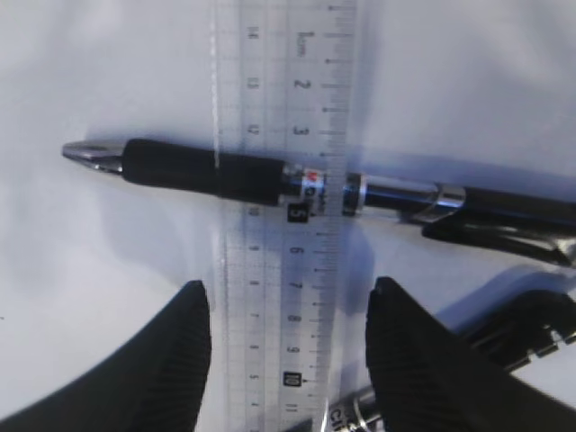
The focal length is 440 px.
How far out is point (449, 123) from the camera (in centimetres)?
10.6

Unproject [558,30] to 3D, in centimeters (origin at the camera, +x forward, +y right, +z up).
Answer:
(9.7, 5.9, 3.7)

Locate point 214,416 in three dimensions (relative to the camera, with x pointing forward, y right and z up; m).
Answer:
(0.146, -0.025, -0.072)

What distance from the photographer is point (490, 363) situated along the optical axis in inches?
3.07

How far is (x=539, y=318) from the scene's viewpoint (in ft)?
0.377

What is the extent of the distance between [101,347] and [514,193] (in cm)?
12.7

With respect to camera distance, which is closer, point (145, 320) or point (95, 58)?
point (95, 58)

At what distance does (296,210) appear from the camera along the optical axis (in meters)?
0.109

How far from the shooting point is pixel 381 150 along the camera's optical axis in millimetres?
110

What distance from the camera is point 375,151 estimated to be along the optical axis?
0.110 meters

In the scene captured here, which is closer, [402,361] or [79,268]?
[402,361]

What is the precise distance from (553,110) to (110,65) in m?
0.105

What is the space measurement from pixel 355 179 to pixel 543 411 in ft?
0.198

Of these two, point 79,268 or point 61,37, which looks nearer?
point 61,37

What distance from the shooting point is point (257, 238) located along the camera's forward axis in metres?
0.116

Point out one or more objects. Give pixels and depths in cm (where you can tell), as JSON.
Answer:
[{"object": "clear ruler", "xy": [288, 226]}, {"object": "black pen", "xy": [271, 176], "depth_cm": 10.7}]

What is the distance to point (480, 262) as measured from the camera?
119 mm

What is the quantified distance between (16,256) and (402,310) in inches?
4.28
